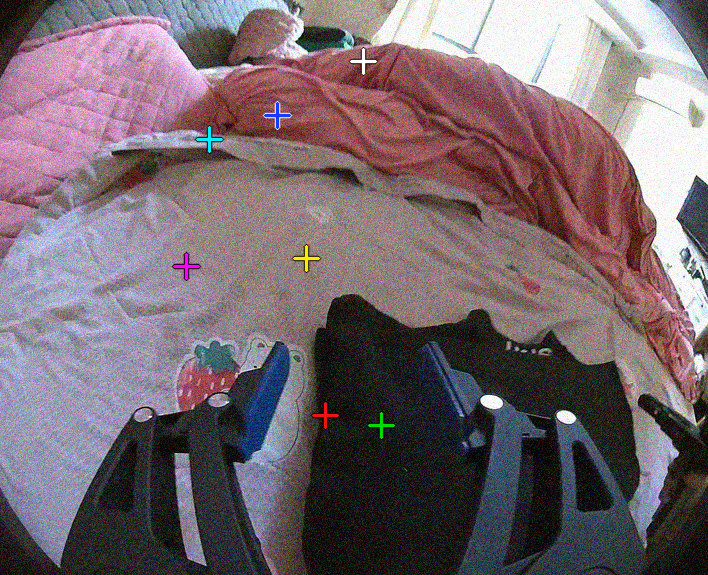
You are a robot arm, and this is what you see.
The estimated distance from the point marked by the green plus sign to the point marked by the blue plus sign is 49cm.
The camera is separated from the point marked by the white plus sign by 43cm.
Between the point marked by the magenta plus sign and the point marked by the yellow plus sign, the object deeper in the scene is the point marked by the yellow plus sign.
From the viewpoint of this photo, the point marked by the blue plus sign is 41cm away.
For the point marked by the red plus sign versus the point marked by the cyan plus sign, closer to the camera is the point marked by the red plus sign.
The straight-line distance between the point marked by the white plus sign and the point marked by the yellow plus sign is 48cm.
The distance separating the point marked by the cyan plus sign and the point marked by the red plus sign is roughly 35cm.
